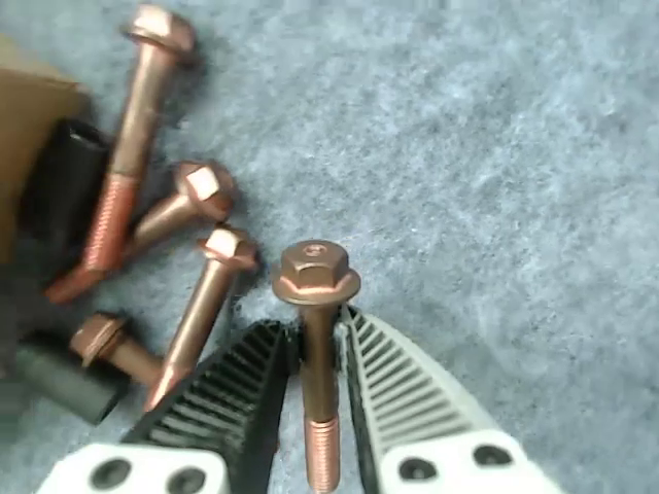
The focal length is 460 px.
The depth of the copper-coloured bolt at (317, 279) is 0.11 m.
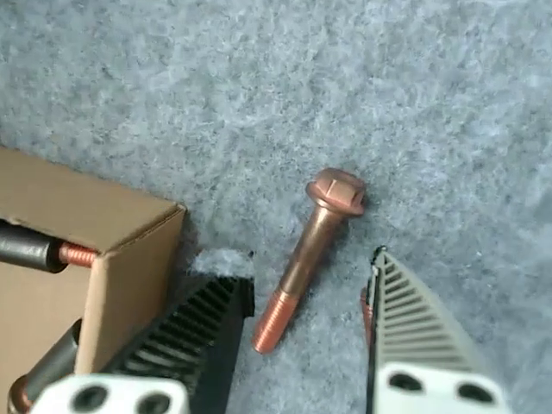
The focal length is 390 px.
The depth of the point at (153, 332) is 0.09 m.
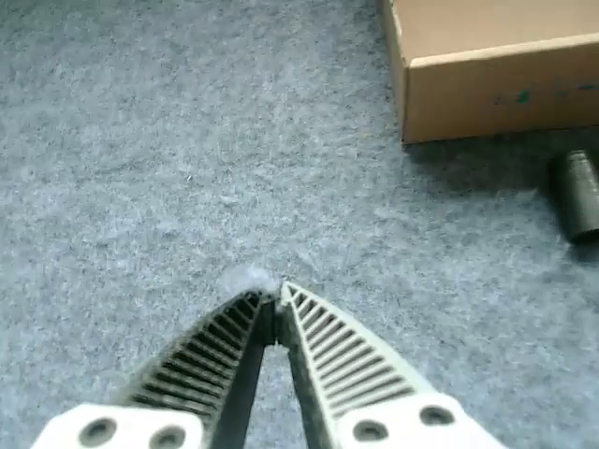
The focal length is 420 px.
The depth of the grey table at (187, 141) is 0.22 m.
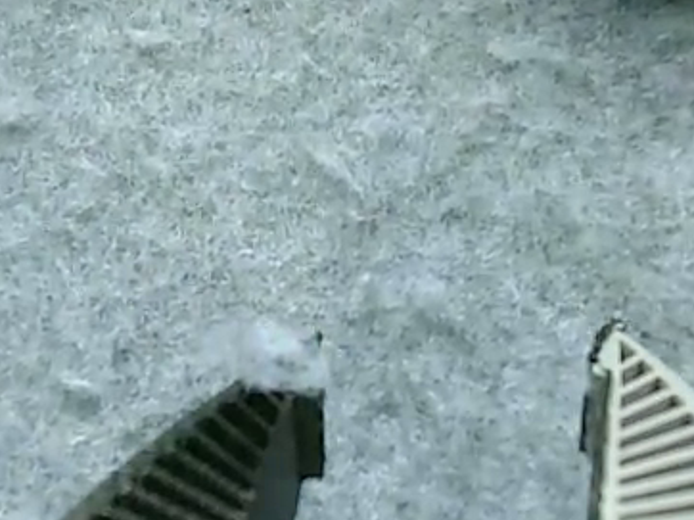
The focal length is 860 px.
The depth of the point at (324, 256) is 0.16 m.
